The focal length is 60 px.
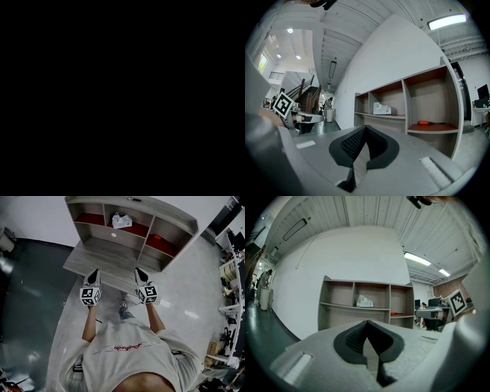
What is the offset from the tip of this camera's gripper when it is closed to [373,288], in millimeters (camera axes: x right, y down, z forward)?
(57, -107, 491)

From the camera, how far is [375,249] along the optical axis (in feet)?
2.33

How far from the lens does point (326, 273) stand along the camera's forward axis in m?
0.62

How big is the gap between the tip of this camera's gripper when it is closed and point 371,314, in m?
0.47

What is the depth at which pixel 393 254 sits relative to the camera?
2.319 ft

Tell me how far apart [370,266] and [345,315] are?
0.60 metres

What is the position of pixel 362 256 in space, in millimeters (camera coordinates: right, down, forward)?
(-68, -481, 677)

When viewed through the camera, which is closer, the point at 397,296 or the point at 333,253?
the point at 397,296

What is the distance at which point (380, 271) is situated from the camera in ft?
2.11

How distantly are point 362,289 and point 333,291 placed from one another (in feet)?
1.07

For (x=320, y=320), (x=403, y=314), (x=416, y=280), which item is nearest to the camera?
(x=320, y=320)

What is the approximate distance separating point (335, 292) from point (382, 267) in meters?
0.62

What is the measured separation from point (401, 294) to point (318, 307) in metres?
0.85

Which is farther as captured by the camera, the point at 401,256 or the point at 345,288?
the point at 401,256

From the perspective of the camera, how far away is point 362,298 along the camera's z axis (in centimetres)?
46.7

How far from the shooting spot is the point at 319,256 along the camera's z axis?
0.68 meters

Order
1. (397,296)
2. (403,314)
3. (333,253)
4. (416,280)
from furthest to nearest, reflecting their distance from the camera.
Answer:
(416,280) → (333,253) → (397,296) → (403,314)

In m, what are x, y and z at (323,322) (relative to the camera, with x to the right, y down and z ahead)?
(-0.442, 0.300, 0.469)

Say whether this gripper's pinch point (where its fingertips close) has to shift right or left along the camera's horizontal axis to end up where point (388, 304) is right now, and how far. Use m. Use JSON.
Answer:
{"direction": "right", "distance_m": 0.168}

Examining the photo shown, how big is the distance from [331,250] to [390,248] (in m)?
0.93

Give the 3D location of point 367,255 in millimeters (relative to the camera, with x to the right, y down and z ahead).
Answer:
(1, -488, 681)

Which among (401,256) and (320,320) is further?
(401,256)

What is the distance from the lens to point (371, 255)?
0.69 meters

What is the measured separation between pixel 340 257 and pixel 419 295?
4990 millimetres

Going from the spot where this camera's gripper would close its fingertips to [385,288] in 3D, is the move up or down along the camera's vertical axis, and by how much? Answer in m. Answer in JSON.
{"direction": "up", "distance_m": 0.097}

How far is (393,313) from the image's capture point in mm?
540

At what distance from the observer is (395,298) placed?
23.18 inches
